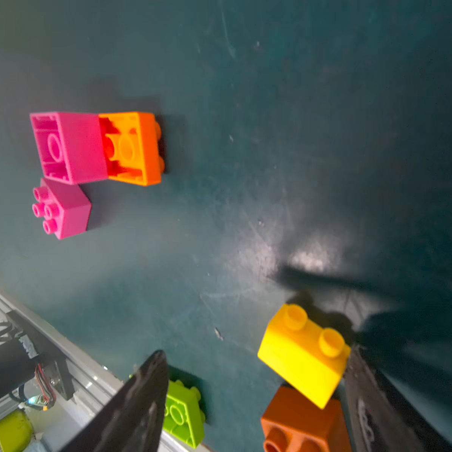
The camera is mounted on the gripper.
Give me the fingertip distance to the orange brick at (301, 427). 0.036 m
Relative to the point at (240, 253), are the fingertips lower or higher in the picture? lower
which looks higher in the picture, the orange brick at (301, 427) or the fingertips the fingertips
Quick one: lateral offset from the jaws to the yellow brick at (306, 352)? 0.020 m to the right
